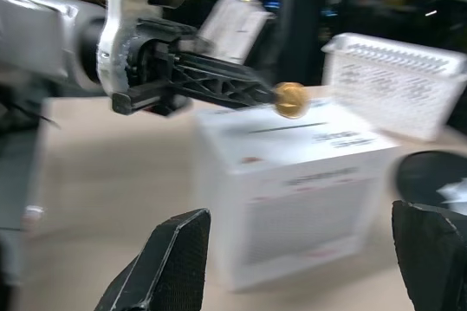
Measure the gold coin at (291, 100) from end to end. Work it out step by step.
True span ≈ 2.8 cm
Edges: (291, 82), (291, 118)
Span in pixels = 118 - 82 = 36 px
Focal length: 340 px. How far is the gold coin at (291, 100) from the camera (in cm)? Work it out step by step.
Distance from the camera = focal length × true span / span in pixels = 340 × 2.8 / 36 = 26.4 cm
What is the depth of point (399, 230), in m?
0.10
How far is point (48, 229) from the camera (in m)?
0.39
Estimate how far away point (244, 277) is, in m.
0.33
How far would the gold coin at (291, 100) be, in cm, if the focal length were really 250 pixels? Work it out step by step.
Distance from the camera = focal length × true span / span in pixels = 250 × 2.8 / 36 = 19.4 cm
